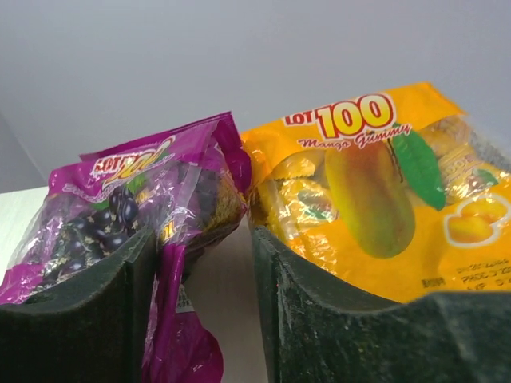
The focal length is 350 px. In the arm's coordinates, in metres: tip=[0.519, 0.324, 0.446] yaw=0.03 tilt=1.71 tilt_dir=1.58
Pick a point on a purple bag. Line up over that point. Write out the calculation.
Purple bag: pixel (195, 157)
Where the gripper would land: (203, 232)
Gap right in the image ≈ -0.002 m
Gap up in the image ≈ 0.035 m
Image right, in the arm's axes = (cos(yaw), sin(yaw)) = (cos(0.03), sin(0.03)) = (1.000, 0.030)
Image up, in the arm's axes = (-sin(yaw), cos(yaw)) = (-0.030, 1.000)
Move = gap right * image right + gap up * image up = -0.002 * (1.000, 0.030) + 0.035 * (-0.030, 1.000) = (-0.003, 0.035) m
Target = tip + move = (0.519, 0.324) + (-0.003, 0.035) = (0.516, 0.359) m
Length of the move = sqrt((-0.003)^2 + 0.035^2) = 0.035 m
Lined up before the move (within 0.02 m)? 0.035 >= 0.02, so no
